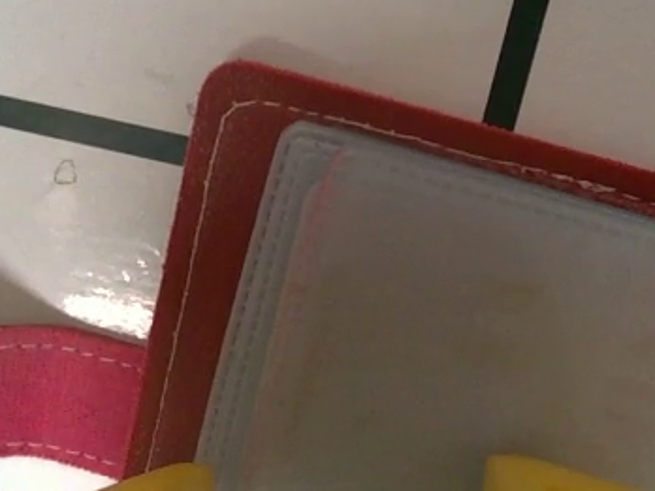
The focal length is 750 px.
**Question:** what is distance of pixel [637, 328] to the camera
Answer in cm. Number only.
**Answer:** 9

**Question:** Tell me if pixel [561, 369] is beyond 20 cm from the camera. (Y/N)
**Answer:** N.

**Question:** What's the distance to pixel [324, 29] from the camera position (cm)? Number only.
**Answer:** 9

**Question:** Let me know the depth of pixel [561, 367]. Answer in cm. Number only.
**Answer:** 9

**Question:** Can you estimate how far pixel [328, 271] is from pixel [580, 17] (cm)? Number only.
**Answer:** 4

**Question:** From pixel [324, 29], how far is pixel [561, 367] (cm)? Number only.
**Answer:** 5

**Question:** What's the z-distance of pixel [328, 271] from the camera (cm)? Number only.
**Answer:** 9

**Question:** What's the distance to pixel [68, 164] from the camera position (cm)? Number only.
**Answer:** 10

